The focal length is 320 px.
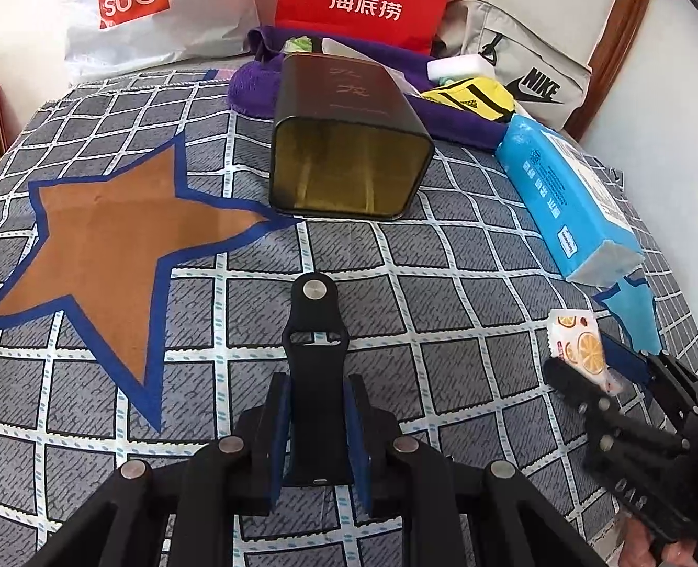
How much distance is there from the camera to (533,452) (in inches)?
5.14

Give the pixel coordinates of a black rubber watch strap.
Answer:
[315, 358]

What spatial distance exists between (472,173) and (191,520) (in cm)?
29.0

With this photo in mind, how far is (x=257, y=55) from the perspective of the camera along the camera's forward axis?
0.854 ft

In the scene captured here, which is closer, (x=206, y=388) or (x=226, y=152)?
(x=206, y=388)

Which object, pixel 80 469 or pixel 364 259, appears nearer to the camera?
pixel 80 469

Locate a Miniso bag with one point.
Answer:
(138, 2)

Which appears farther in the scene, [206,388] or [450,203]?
[450,203]

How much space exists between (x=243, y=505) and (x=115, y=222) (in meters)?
0.16

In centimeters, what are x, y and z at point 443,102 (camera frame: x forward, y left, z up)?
(28.8, -10.3, 18.9)

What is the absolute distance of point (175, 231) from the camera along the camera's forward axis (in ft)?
0.49

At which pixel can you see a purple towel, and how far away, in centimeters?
[452, 120], 25.5 centimeters

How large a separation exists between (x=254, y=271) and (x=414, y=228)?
0.10 metres

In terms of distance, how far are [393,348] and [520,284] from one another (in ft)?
0.36

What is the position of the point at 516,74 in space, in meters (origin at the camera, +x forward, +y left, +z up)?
(0.388, -0.279, 0.339)

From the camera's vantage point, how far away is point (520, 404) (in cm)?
14.4

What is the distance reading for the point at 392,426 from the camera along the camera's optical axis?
8.9 cm

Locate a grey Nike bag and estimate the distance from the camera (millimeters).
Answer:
[525, 70], 382 millimeters

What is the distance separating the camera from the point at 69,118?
186 millimetres

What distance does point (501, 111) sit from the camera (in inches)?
11.51

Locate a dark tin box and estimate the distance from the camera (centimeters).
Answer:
[348, 148], 14.6 centimeters

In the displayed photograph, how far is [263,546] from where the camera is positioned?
0.277ft
